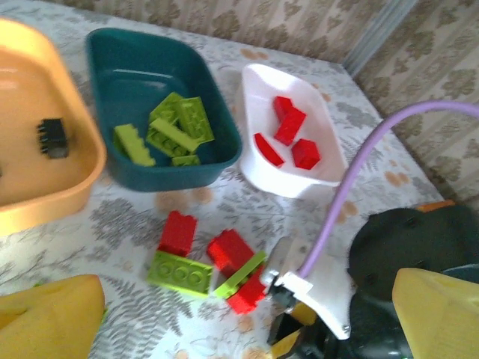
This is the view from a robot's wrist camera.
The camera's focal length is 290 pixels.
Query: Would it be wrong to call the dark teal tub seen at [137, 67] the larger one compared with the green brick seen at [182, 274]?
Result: no
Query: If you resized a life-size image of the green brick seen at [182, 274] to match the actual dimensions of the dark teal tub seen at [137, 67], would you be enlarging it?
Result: yes
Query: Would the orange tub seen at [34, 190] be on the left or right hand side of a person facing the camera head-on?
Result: right
